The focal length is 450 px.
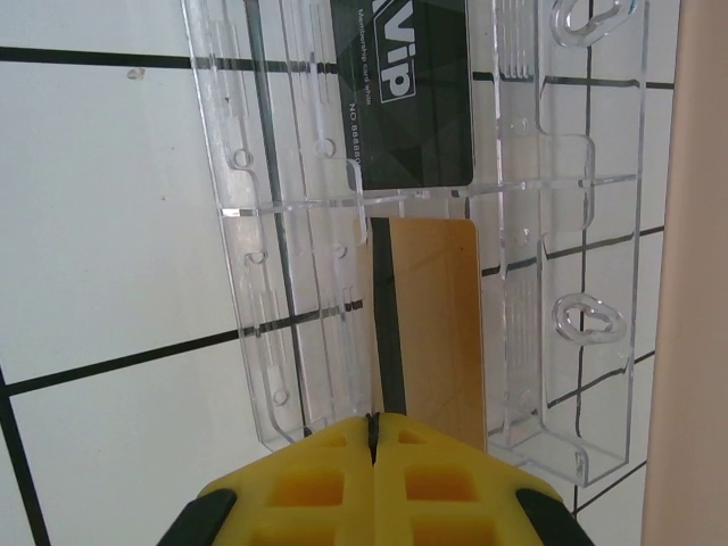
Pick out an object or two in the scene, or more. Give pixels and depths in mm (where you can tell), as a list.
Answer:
- gold card (433, 329): 148 mm
- clear tray (283, 228)
- black card (410, 102): 135 mm

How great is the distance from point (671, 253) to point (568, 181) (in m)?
0.15

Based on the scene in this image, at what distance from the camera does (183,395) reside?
6.69 inches

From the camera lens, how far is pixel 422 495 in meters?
0.07

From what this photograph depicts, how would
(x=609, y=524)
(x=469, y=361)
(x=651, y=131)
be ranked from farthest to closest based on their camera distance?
(x=609, y=524) > (x=651, y=131) > (x=469, y=361)

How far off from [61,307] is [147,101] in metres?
0.07

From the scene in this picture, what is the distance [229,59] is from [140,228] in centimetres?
6.7

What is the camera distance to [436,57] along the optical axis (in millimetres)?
125

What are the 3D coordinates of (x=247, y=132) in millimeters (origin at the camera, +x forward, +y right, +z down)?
(167, -43, -54)

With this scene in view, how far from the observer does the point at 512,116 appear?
234 mm

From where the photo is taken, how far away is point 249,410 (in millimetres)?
185

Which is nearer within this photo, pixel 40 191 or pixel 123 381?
pixel 40 191

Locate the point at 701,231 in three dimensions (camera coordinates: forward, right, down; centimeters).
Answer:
(33.8, 25.7, -3.5)

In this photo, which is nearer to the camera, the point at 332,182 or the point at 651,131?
the point at 332,182

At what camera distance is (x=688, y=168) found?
33.2cm

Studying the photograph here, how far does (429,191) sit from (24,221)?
0.12 metres

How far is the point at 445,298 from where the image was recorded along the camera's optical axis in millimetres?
142

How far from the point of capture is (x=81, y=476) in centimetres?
15.6
